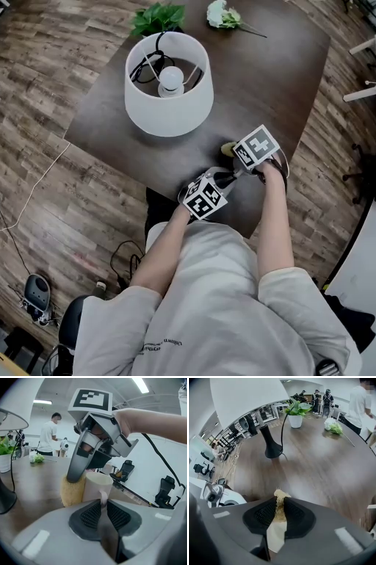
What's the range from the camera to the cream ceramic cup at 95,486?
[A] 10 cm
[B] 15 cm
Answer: A
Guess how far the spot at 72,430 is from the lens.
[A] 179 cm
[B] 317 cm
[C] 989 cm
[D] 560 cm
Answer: B
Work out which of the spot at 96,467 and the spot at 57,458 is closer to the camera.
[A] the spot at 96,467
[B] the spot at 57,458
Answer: A
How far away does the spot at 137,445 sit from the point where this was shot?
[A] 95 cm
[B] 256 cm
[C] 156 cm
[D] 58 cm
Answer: C
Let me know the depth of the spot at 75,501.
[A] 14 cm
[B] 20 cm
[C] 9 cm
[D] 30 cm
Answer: A
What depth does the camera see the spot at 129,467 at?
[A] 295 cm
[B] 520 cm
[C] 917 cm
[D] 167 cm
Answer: D
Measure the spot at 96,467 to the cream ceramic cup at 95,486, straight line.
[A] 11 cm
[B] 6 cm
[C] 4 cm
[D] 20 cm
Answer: B
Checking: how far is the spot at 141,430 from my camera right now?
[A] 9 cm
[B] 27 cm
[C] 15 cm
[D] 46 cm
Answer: A
